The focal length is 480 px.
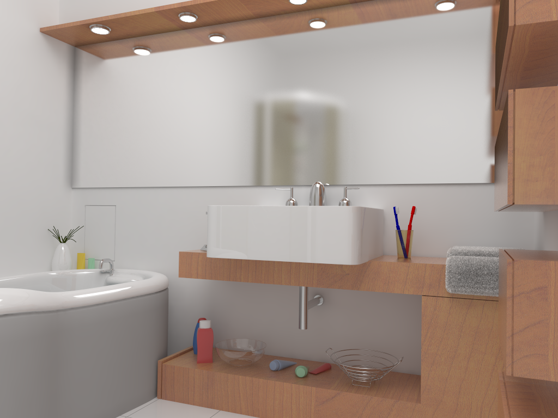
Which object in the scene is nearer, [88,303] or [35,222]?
[88,303]

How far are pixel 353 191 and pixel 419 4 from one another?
92 centimetres

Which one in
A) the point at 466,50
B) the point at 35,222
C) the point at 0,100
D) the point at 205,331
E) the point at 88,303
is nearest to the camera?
the point at 88,303

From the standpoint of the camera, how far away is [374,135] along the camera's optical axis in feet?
7.54

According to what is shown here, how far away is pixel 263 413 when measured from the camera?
2.10 meters

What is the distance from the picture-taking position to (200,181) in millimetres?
2656

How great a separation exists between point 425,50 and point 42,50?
2132 millimetres

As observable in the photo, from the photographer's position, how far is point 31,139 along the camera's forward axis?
2739mm

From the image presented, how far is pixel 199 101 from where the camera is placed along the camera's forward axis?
2671 mm

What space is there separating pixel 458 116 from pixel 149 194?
1.71 m

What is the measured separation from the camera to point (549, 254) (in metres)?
1.18

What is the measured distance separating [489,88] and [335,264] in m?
1.03

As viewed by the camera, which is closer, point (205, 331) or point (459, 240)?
point (459, 240)

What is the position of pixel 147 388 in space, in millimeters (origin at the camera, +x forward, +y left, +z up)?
(2263, 616, -843)

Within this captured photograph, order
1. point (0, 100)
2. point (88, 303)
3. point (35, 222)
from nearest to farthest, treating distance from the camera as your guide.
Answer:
point (88, 303), point (0, 100), point (35, 222)

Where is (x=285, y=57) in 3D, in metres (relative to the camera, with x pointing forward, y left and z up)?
(2.48, -0.03, 0.78)

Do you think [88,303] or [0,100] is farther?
[0,100]

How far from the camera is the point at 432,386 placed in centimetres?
184

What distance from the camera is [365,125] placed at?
7.60ft

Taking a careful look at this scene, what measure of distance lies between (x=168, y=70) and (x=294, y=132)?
0.87m

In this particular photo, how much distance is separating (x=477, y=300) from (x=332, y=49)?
136cm

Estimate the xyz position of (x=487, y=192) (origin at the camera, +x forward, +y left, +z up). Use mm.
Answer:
(2113, -914, 73)

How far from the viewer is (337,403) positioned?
1980mm
